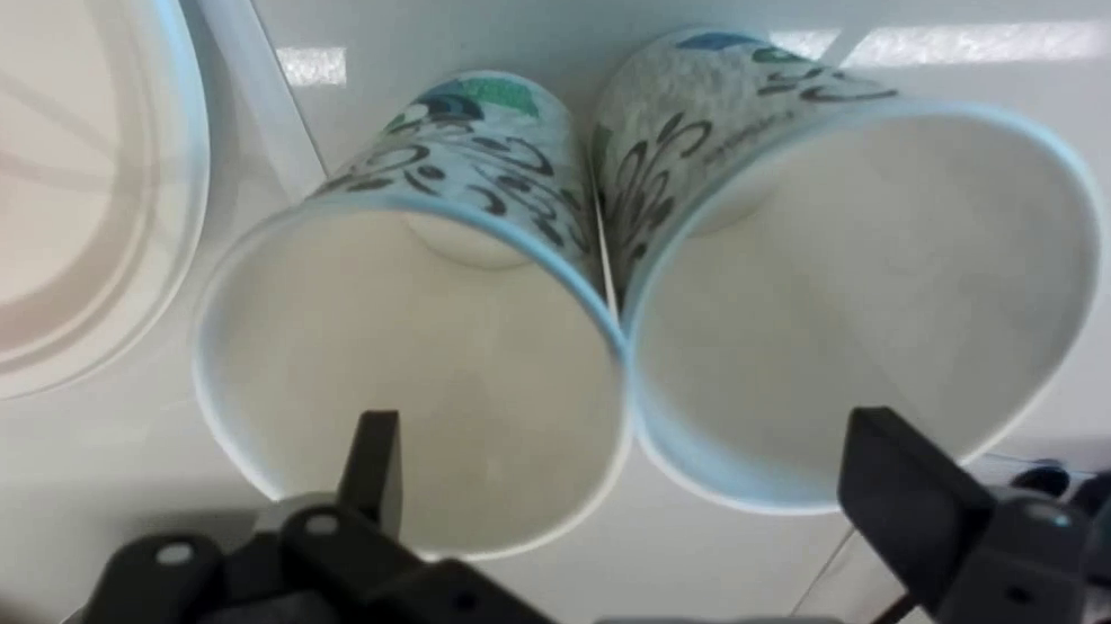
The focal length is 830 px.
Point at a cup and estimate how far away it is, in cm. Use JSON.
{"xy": [854, 223], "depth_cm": 20.2}
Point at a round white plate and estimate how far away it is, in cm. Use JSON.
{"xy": [2, 41], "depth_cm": 23.2}
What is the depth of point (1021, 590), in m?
0.092
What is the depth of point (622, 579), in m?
0.358
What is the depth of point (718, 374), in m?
0.193
